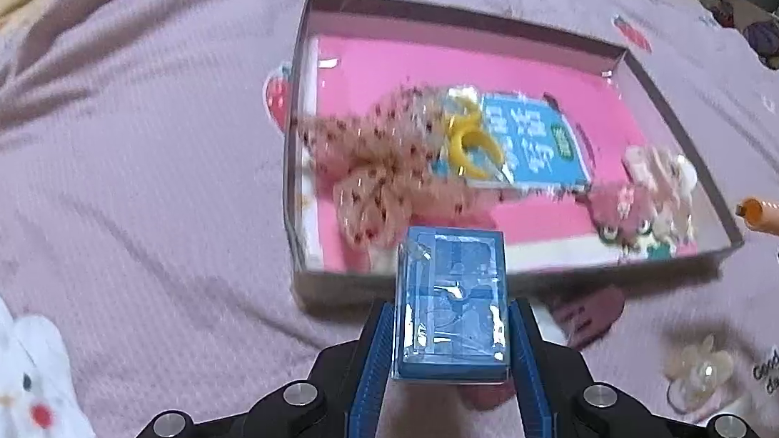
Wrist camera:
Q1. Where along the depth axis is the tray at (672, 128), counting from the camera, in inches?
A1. Close to 13.5 inches.

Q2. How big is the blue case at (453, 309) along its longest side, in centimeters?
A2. I'd guess 4.2 centimeters.

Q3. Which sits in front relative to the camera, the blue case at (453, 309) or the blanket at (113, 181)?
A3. Should be the blue case.

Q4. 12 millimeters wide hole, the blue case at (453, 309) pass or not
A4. Nope.

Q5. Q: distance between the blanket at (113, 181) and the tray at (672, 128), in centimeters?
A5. I get 41.4 centimeters.

